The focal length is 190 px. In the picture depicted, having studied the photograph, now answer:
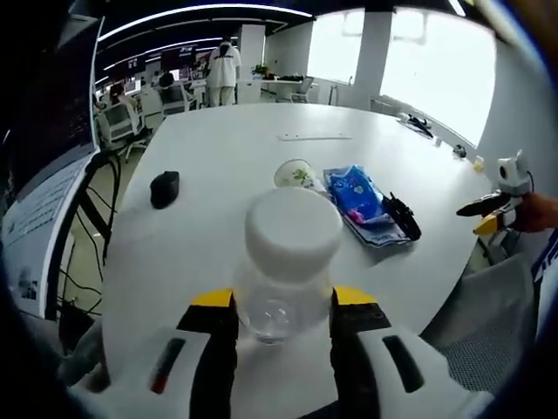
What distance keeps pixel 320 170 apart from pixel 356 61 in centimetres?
367.3

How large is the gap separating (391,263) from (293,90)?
3.87 metres

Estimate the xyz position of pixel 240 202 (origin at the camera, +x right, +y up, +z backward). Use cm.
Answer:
(-7.7, 0.9, -31.8)

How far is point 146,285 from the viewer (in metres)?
0.18

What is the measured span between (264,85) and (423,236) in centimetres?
526.2

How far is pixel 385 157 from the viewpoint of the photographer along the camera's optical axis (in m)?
0.55

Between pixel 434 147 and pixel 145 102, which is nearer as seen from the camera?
pixel 434 147

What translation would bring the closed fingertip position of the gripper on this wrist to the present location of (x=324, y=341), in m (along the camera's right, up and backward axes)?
(0.049, -0.100, -0.039)

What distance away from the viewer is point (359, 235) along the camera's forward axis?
271mm

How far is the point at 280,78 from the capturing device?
314.3cm

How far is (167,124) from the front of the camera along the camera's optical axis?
0.67m

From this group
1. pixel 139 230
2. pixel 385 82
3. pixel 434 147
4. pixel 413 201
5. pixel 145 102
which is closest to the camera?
pixel 139 230

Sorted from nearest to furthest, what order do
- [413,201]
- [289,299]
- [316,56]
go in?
[289,299]
[413,201]
[316,56]

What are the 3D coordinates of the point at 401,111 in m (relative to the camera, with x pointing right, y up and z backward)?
(1.800, 1.476, -2.099)

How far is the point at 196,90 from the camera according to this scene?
239.6 centimetres

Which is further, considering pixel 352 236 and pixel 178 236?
pixel 352 236

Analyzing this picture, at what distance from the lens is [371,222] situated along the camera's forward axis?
0.27 metres

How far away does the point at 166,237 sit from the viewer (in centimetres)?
24.5

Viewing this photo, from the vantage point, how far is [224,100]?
2371mm

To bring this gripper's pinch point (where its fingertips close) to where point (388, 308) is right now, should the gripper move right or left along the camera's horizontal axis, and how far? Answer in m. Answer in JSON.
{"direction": "right", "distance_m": 0.144}

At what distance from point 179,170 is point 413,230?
51.0 centimetres

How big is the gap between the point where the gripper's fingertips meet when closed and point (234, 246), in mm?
144

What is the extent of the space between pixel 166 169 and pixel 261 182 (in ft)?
0.83

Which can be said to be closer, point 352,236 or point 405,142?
point 352,236

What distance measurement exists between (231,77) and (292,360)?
2.94 meters

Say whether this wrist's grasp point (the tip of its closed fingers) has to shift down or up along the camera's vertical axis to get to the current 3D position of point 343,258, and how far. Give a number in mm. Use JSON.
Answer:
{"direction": "down", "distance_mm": 24}

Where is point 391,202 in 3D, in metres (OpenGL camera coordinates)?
(0.192, 0.010, -0.287)
